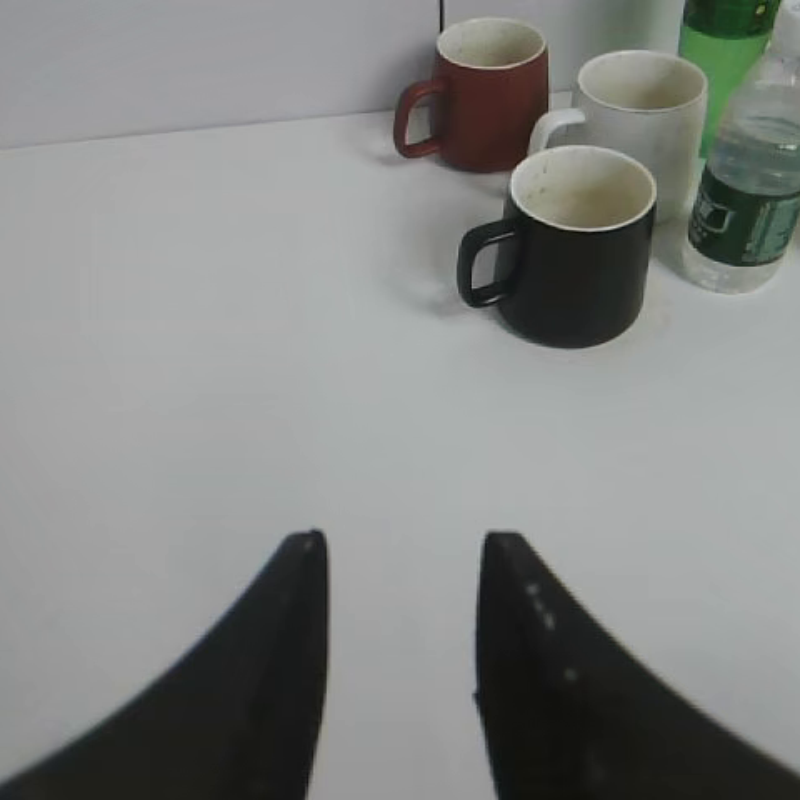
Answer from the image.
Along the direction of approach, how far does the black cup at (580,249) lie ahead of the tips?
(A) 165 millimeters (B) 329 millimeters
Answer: B
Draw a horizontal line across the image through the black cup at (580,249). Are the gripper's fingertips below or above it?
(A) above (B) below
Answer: B
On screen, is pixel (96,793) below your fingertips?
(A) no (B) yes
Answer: B
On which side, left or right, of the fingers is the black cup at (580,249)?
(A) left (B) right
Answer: B
